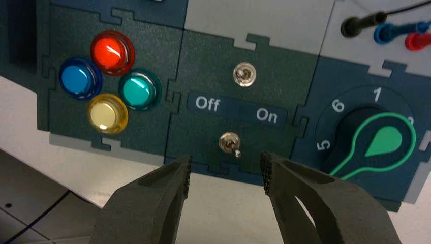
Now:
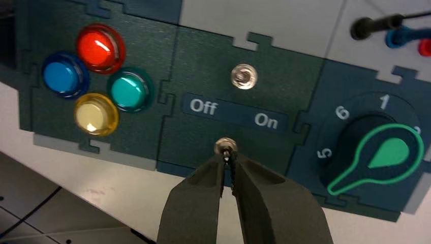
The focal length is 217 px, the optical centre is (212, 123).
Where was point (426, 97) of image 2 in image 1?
[416, 89]
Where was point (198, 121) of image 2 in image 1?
[203, 118]
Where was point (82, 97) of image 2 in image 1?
[95, 97]
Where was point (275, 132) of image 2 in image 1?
[275, 126]
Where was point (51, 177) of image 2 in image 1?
[61, 180]
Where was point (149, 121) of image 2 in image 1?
[157, 118]
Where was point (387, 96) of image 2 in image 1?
[379, 89]
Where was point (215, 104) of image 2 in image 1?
[218, 101]
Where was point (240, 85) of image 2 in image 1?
[241, 82]
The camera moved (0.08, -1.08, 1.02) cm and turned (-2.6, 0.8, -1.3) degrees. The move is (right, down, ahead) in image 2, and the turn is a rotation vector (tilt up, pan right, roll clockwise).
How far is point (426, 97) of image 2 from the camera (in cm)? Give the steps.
Same point in image 1: (416, 89)
Lens distortion: small
With the camera's turn undone = (416, 89) rotated by (2.6, -0.8, 1.3) degrees = (413, 84)
Shift in x = 413 - 426 = -13 px
Pixels from centre = 413 - 212 = 201 px
Depth = (focal length · move right - pixels from centre · move ahead) / shift = (217 · 0.08 - 201 · 1.02) / (-13) = (17.36 - 205.02) / (-13) = -187.66 / (-13) = 14.4 cm
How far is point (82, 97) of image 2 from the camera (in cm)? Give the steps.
Same point in image 1: (95, 97)
Lens distortion: small
With the camera's turn undone = (95, 97) rotated by (2.6, -0.8, 1.3) degrees = (91, 84)
Shift in y = 84 - 97 = -13 px
Pixels from centre = 84 - 123 = -39 px
Depth = (focal length · move down - pixels from centre · move ahead) / shift = (217 · (-1.08) - (-39) · 1.02) / (-13) = (-234.36 - (-39.78)) / (-13) = -194.58 / (-13) = 15.0 cm
